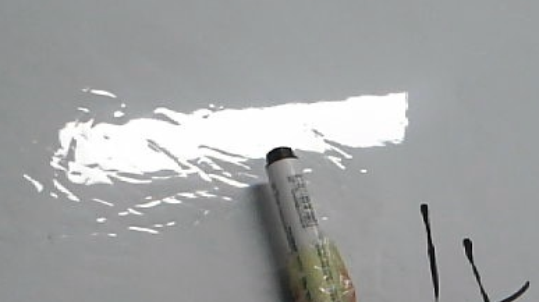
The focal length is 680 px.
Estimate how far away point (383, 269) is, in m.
0.34
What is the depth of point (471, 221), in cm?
36.3
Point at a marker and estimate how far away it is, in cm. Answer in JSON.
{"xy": [322, 288], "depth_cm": 29.4}
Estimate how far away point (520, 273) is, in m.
0.36
